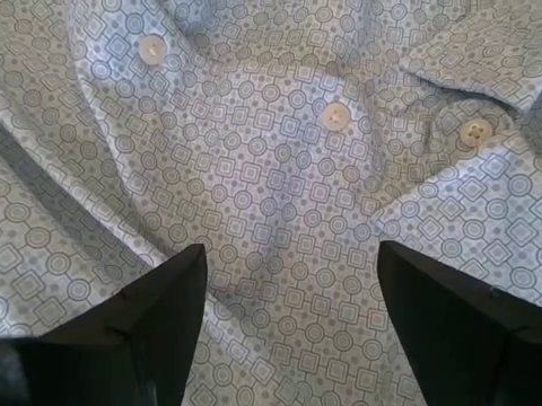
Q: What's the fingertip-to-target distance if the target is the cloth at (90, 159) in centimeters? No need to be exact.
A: 11
